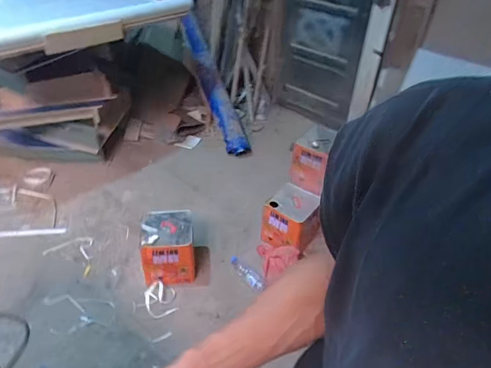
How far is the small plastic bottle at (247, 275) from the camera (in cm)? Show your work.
Edge pixels: (231, 258), (264, 288)
Real size ≈ 21.9 cm
Apparent size = sqrt((264 - 231)^2 + (288 - 258)^2) = 45 px
Focal length ≈ 380 px
Depth = focal length * real size / apparent size = 380 * 21.9 / 45 = 184.9 cm
